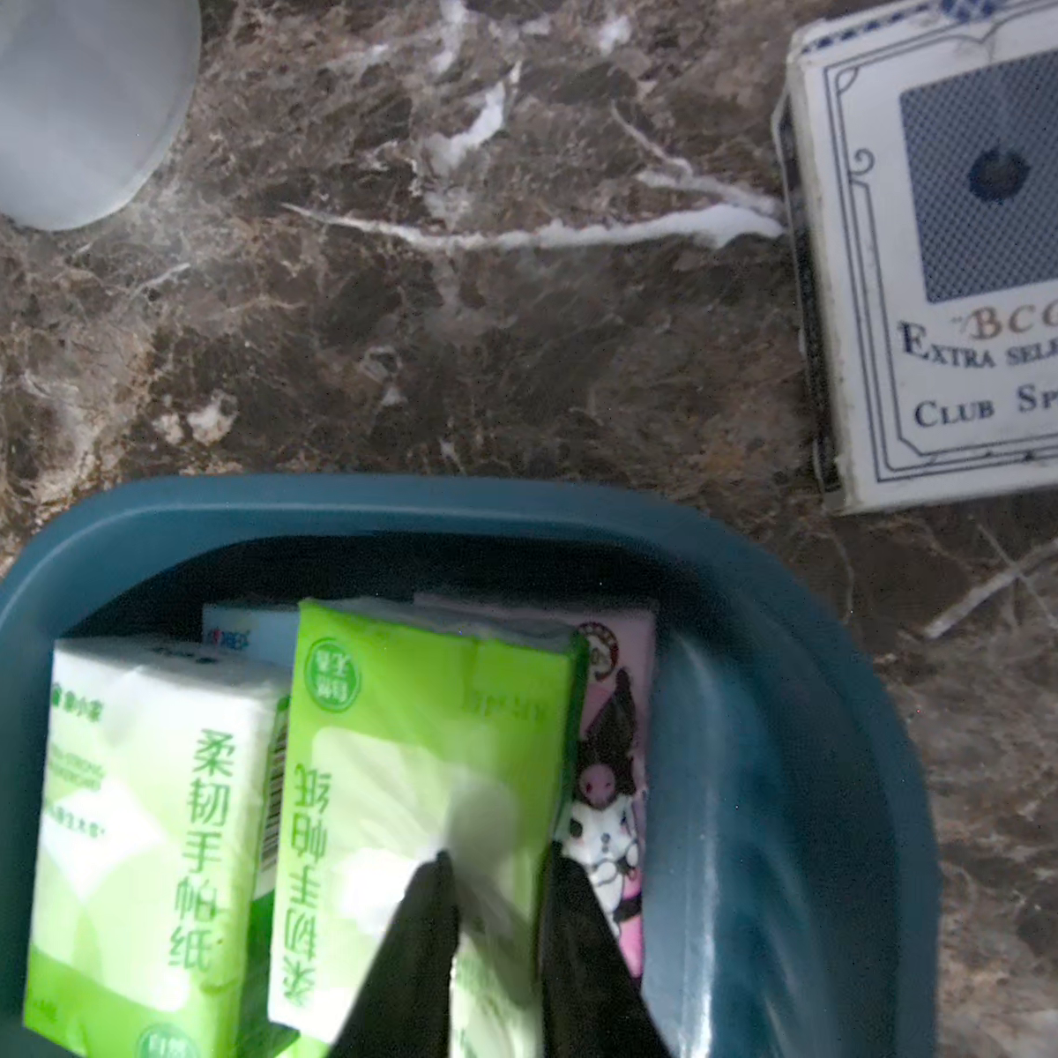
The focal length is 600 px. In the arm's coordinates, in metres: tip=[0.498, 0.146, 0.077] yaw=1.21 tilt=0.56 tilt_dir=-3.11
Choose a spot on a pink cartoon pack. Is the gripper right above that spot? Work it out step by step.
Pink cartoon pack: pixel (615, 733)
Where the gripper would land: (494, 882)
Error right in the picture ≈ 0.019 m
Error up in the picture ≈ 0.019 m
Picture right, in the arm's axes = (cos(yaw), sin(yaw)) = (cos(1.21), sin(1.21)) = (0.353, 0.936)
Picture up, in the arm's axes = (-sin(yaw), cos(yaw)) = (-0.936, 0.353)
Move = error right × picture right + error up × picture up = 0.019 × (0.353, 0.936) + 0.019 × (-0.936, 0.353) = (-0.011, 0.024) m
Goal = tip + move = (0.498, 0.146) + (-0.011, 0.024) = (0.487, 0.170) m
Distance to move = √((-0.011)² + 0.024²) = 0.026 m
Lined up (within 0.02 m)? 0.026 ≥ 0.02, so no
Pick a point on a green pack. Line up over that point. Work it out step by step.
Green pack: pixel (421, 733)
Where the gripper would land: (494, 882)
Error right in the picture ≈ -0.012 m
Error up in the picture ≈ 0.022 m
Picture right, in the arm's axes = (cos(yaw), sin(yaw)) = (cos(1.21), sin(1.21)) = (0.353, 0.936)
Picture up, in the arm's axes = (-sin(yaw), cos(yaw)) = (-0.936, 0.353)
Move = error right × picture right + error up × picture up = -0.012 × (0.353, 0.936) + 0.022 × (-0.936, 0.353) = (-0.025, -0.003) m
Goal = tip + move = (0.498, 0.146) + (-0.025, -0.003) = (0.473, 0.143) m
Distance to move = √((-0.025)² + (-0.003)²) = 0.025 m
Lined up already (within 0.02 m)? 0.025 ≥ 0.02, so no
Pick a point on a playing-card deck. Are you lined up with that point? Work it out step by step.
Playing-card deck: pixel (1008, 266)
Where the gripper would land: (494, 882)
Error right in the picture ≈ 0.092 m
Error up in the picture ≈ 0.102 m
Picture right, in the arm's axes = (cos(yaw), sin(yaw)) = (cos(1.21), sin(1.21)) = (0.353, 0.936)
Picture up, in the arm's axes = (-sin(yaw), cos(yaw)) = (-0.936, 0.353)
Move = error right × picture right + error up × picture up = 0.092 × (0.353, 0.936) + 0.102 × (-0.936, 0.353) = (-0.063, 0.122) m
Goal = tip + move = (0.498, 0.146) + (-0.063, 0.122) = (0.435, 0.268) m
Distance to move = √((-0.063)² + 0.122²) = 0.137 m
Lined up (within 0.02 m)? 0.137 ≥ 0.02, so no
